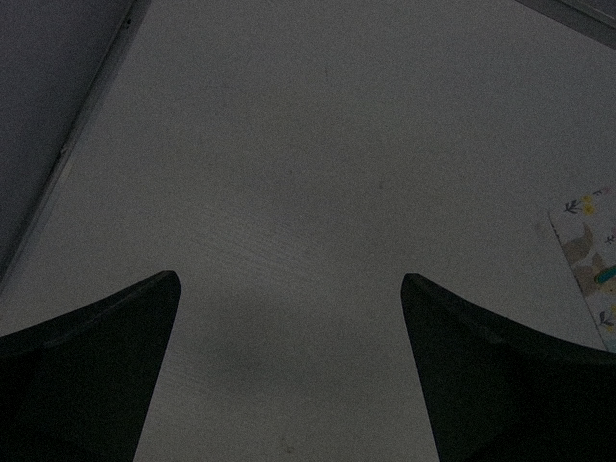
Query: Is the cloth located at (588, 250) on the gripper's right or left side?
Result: right
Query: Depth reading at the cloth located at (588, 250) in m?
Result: 0.426
